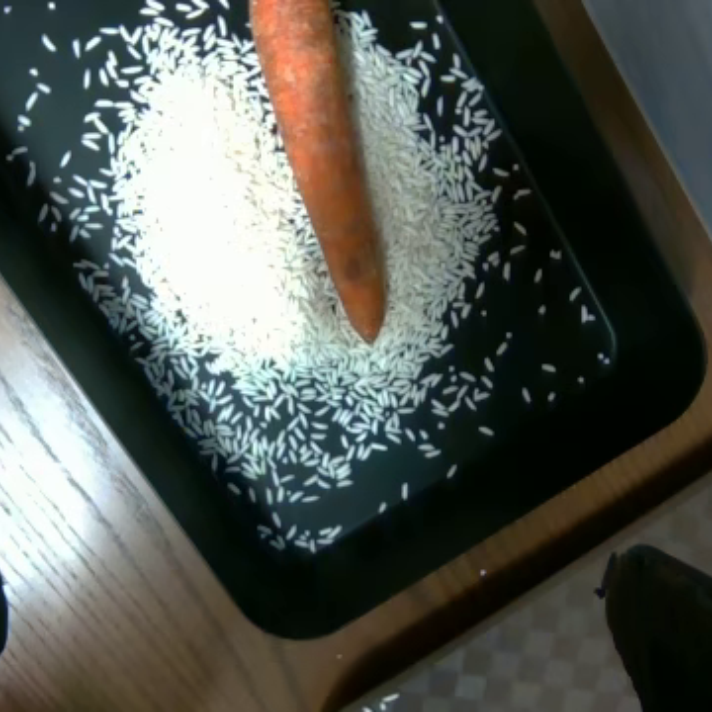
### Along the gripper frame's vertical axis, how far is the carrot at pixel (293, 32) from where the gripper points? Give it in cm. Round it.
8 cm up

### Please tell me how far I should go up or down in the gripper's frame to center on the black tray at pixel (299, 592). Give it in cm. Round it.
12 cm down

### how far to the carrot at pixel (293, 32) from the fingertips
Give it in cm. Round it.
approx 17 cm

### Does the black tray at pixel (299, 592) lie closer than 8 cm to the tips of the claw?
no

